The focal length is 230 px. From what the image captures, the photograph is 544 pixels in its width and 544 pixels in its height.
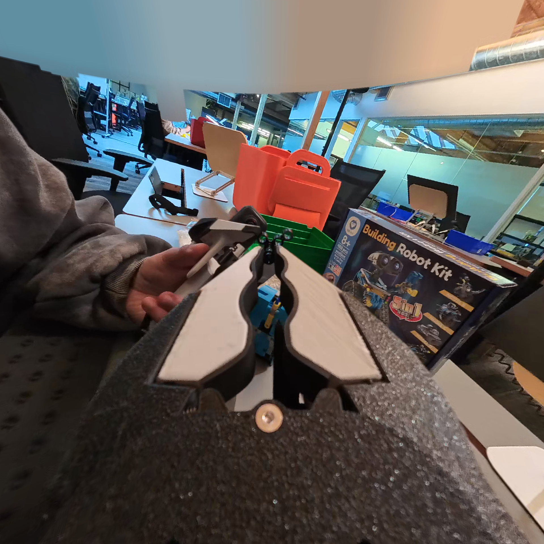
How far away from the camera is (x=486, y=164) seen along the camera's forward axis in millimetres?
3398

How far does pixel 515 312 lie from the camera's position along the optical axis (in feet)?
1.139

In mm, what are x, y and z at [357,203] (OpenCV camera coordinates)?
(489, -391, 1299)

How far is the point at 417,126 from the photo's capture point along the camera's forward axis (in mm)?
4440

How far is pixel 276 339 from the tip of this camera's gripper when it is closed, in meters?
0.189

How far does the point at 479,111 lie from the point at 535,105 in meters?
0.611

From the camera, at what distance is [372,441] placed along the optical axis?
0.156ft

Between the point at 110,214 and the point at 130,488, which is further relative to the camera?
the point at 110,214

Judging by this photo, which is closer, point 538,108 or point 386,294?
point 386,294

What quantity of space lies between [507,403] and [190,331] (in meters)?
2.362

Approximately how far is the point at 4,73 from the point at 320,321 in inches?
52.36

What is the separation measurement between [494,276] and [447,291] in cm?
5.9

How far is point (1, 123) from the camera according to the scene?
0.228 meters

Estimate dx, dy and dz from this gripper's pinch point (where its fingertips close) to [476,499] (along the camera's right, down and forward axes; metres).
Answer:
(0.039, 0.058, -0.109)

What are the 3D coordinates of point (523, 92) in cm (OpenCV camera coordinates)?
(324.1, -231.3, 294.1)

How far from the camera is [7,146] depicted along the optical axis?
9.08 inches

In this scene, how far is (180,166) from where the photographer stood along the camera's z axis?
159.4 centimetres

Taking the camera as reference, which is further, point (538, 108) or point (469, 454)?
point (538, 108)

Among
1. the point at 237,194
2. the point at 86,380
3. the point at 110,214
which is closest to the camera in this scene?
the point at 86,380

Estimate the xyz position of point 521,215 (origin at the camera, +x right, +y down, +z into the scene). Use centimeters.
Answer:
(359.8, -81.2, 329.5)

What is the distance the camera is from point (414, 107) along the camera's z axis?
4.191 metres

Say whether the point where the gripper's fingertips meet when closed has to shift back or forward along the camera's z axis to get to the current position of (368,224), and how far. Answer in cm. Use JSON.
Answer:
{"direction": "forward", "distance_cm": 34.5}

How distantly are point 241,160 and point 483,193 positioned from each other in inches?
161.25

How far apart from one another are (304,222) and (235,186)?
0.399 metres

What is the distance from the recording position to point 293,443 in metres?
0.047

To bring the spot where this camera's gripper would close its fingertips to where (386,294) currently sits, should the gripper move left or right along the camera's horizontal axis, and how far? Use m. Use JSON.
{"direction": "right", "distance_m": 0.230}

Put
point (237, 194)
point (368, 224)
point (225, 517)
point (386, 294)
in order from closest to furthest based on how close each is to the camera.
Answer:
1. point (225, 517)
2. point (386, 294)
3. point (368, 224)
4. point (237, 194)
